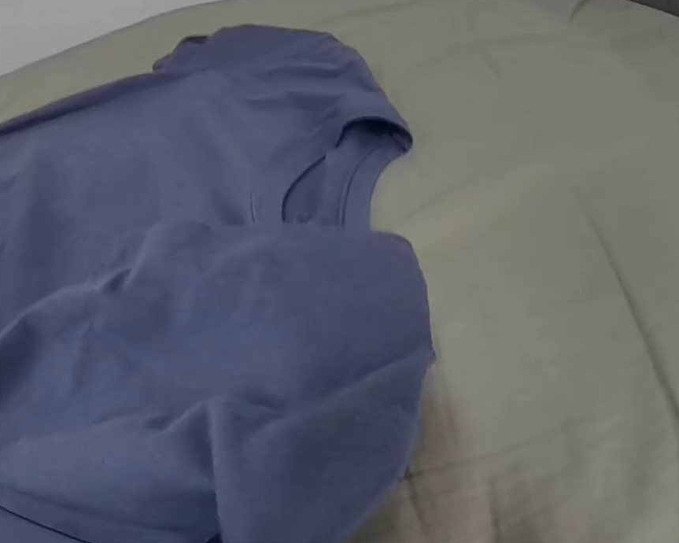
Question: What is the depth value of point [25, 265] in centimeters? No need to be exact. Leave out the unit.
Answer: 23

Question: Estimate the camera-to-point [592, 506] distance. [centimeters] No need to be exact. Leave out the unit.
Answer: 13

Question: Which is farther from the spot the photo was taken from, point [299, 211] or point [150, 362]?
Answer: point [299, 211]

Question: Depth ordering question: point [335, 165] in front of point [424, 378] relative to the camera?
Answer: nope

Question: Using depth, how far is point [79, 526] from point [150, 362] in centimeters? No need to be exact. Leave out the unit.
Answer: 8

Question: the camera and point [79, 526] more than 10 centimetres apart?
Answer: yep

